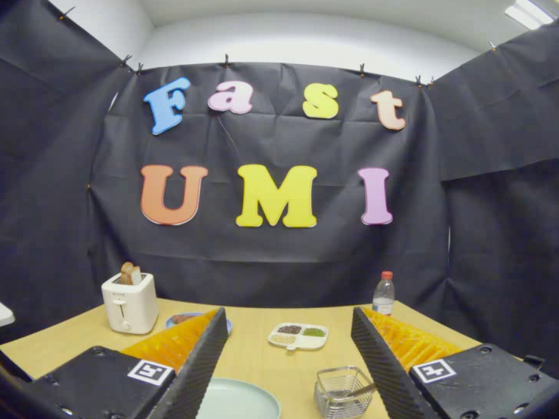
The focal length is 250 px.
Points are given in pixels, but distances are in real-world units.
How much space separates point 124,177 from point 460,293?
1.693m

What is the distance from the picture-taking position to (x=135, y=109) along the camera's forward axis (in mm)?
1073

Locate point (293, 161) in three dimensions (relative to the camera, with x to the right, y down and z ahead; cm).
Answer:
(5.9, -24.7, 110.6)

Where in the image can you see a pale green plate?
(234, 409)

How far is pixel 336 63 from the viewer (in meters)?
1.221

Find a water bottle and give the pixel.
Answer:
(384, 294)

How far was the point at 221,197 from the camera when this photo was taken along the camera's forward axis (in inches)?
41.77

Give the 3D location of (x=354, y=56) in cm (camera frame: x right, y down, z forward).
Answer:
(45.1, -110.9, 123.2)

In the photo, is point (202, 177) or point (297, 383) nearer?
point (297, 383)

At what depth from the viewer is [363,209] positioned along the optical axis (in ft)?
3.582

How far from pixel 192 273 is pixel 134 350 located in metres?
1.010

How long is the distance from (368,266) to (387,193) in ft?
1.328

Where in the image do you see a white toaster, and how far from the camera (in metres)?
(130, 302), 0.504 metres

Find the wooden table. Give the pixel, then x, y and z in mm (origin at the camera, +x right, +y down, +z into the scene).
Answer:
(258, 365), at (-56, 409, 460)

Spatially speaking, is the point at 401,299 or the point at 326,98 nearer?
the point at 401,299

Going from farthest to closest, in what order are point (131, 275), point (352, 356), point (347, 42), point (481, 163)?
point (347, 42), point (481, 163), point (131, 275), point (352, 356)

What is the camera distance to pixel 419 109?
1.112 m

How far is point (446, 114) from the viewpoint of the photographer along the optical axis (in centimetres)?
98.8

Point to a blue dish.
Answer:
(173, 326)

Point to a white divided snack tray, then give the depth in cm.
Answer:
(298,336), 60.5 cm

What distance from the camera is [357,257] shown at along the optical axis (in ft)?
3.515

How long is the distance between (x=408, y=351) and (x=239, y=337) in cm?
65.7

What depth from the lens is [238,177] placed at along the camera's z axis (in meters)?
1.081
